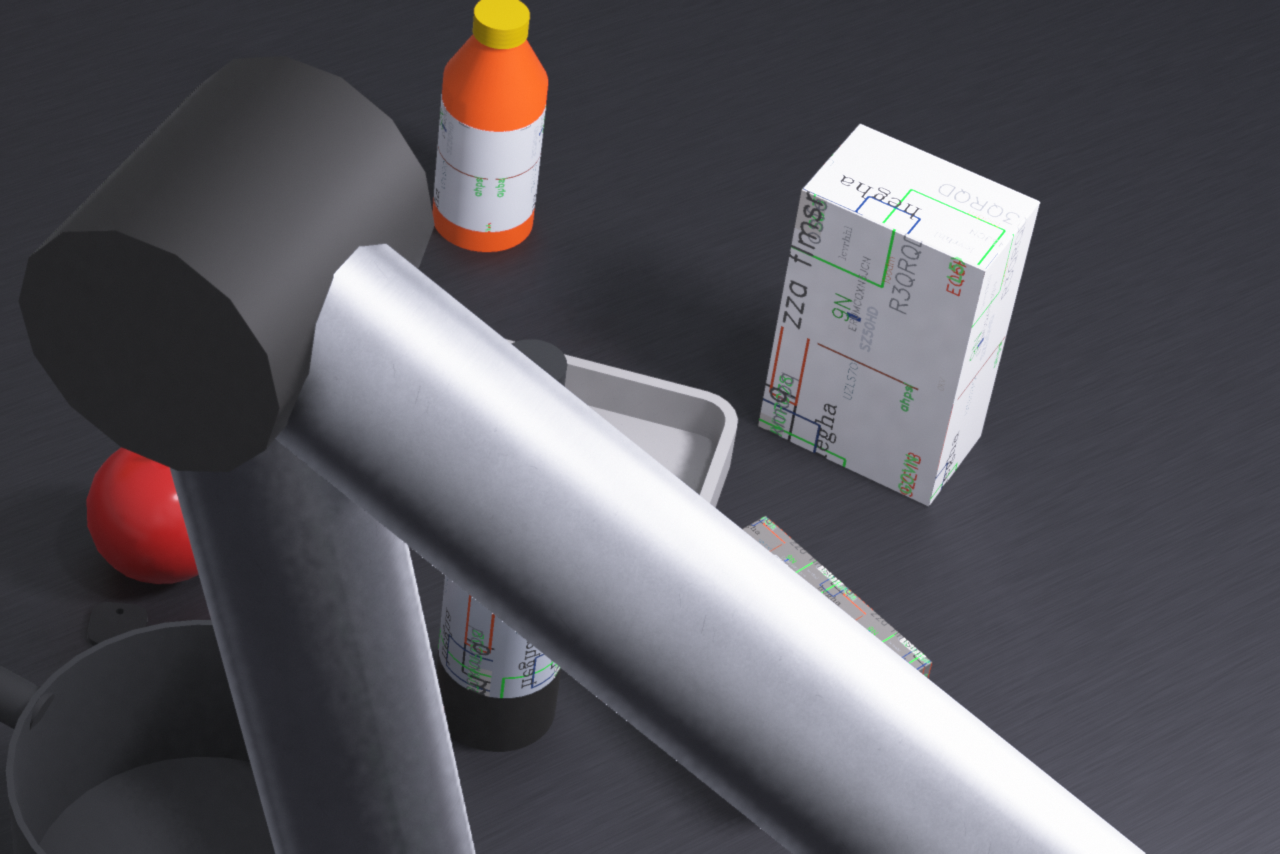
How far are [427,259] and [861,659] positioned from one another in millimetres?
906

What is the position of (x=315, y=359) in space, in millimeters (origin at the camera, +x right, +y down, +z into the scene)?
(-92, -19, 900)

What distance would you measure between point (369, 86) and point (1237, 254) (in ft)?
1.72

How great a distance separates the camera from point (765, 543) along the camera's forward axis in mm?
1553

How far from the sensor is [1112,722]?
1591 millimetres

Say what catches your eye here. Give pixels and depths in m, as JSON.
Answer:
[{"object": "bottle", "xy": [490, 133], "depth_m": 1.736}]

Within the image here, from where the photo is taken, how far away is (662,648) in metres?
0.90

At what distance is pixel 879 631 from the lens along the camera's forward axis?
4.983 ft

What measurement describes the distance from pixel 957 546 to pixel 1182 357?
0.702 feet

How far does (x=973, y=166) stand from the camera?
1.90 m

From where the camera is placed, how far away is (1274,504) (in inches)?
67.58

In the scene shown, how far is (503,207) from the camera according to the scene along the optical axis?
69.89 inches

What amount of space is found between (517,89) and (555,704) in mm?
366

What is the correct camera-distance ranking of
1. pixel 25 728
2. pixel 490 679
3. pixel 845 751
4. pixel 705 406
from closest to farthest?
pixel 845 751 → pixel 25 728 → pixel 490 679 → pixel 705 406

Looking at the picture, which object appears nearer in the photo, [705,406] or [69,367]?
[69,367]

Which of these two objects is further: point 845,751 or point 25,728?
point 25,728

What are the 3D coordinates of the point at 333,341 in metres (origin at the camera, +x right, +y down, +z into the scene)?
(-0.087, -0.024, 0.899)

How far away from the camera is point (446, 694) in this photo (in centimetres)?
152.6
